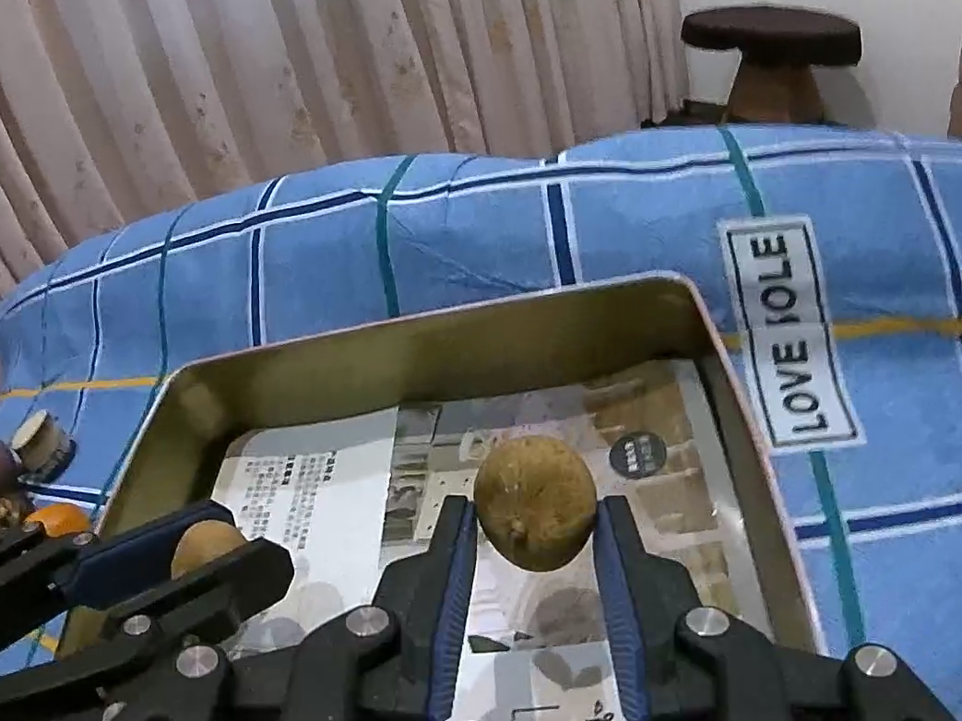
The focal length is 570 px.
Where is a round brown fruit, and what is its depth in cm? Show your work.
Position in the image: (535, 487)
Opposite edges: (534, 436), (534, 571)
Size in pixels = 571 - 436 = 135 px
True size ≈ 2.8 cm
Depth = focal length × true size / size in pixels = 570 × 2.8 / 135 = 11.8 cm
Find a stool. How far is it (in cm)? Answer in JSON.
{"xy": [781, 41], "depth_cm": 137.3}
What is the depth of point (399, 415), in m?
0.215
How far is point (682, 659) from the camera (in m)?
0.073
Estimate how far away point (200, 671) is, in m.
0.061
